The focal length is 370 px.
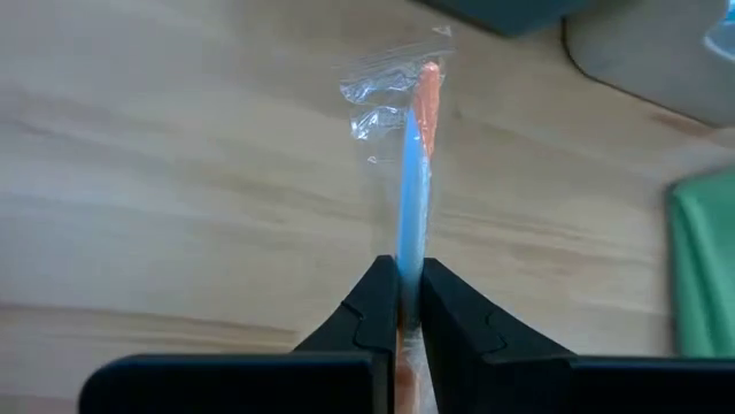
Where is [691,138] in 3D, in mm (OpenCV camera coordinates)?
(244, -54, 279)

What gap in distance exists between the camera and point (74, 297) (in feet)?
0.451

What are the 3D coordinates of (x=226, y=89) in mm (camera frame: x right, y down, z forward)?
(-64, -54, 166)

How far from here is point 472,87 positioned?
0.707 ft

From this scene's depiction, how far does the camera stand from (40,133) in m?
0.140

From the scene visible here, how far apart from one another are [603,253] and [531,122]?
95mm

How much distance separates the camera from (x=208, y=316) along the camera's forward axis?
153mm

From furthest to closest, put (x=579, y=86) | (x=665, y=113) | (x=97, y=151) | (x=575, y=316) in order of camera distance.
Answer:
1. (x=665, y=113)
2. (x=579, y=86)
3. (x=575, y=316)
4. (x=97, y=151)

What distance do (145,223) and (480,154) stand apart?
0.170 m

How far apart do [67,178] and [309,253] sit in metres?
0.099

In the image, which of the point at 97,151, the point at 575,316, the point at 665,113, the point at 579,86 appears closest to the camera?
the point at 97,151

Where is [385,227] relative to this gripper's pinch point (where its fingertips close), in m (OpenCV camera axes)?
(-0.002, -0.010, 0.076)

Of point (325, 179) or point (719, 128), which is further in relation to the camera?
point (719, 128)

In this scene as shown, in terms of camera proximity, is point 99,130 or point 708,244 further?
point 708,244

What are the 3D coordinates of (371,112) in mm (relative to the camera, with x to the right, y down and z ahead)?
(1, -50, 191)

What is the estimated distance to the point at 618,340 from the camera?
228 millimetres

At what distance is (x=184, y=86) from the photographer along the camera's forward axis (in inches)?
6.30

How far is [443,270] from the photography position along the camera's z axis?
91 millimetres

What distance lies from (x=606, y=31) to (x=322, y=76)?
6.61 inches

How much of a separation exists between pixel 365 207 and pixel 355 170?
0.019m

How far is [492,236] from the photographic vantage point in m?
0.208

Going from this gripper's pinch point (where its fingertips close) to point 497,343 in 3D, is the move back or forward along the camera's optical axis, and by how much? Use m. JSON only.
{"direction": "back", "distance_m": 0.051}

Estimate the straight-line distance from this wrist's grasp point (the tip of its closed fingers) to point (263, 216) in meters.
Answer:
0.082

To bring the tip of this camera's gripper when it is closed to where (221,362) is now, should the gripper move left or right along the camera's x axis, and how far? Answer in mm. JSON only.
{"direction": "left", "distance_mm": 24}

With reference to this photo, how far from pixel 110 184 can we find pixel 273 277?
7.5 centimetres

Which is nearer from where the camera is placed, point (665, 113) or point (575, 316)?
point (575, 316)

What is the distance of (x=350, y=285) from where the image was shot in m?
0.176
